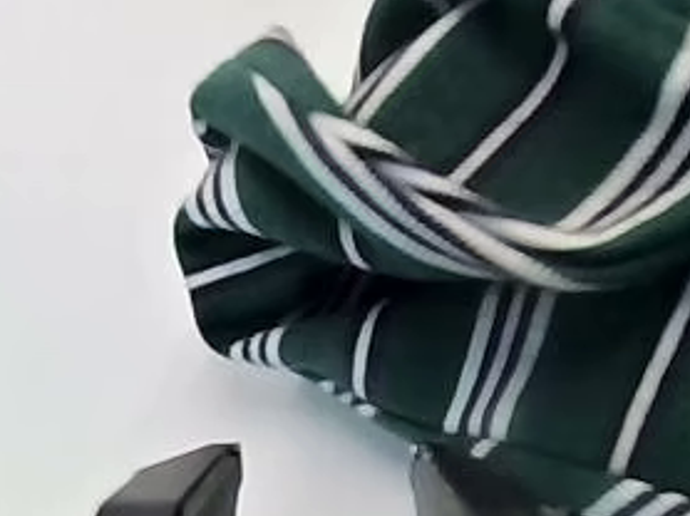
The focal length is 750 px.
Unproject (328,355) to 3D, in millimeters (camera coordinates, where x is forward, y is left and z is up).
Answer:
(128, 3, -17)

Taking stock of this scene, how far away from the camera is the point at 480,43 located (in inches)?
4.58

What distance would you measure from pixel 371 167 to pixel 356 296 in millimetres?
35

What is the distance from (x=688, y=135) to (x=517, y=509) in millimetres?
51

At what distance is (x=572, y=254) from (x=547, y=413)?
25 mm

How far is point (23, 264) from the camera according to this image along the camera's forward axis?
0.627ft

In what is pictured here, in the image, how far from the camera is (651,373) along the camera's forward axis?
10.2cm

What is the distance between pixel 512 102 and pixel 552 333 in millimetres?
33

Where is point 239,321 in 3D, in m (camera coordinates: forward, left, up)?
(0.137, 0.019, -0.012)

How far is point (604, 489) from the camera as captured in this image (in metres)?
0.098

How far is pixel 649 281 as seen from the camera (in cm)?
10.5

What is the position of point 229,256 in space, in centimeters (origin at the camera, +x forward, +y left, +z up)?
(13.4, 2.1, 0.0)

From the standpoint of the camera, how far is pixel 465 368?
117mm

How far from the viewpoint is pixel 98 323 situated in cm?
17.3

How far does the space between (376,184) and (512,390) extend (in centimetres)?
3.8

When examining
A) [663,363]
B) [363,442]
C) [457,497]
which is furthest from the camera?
[363,442]

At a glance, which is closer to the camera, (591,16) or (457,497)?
(457,497)

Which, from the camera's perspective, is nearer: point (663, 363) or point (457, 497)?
point (457, 497)

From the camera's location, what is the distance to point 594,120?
0.104 metres

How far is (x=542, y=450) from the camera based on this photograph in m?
0.105

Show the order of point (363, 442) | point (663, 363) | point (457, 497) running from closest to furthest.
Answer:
point (457, 497) → point (663, 363) → point (363, 442)

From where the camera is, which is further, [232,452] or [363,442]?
[363,442]
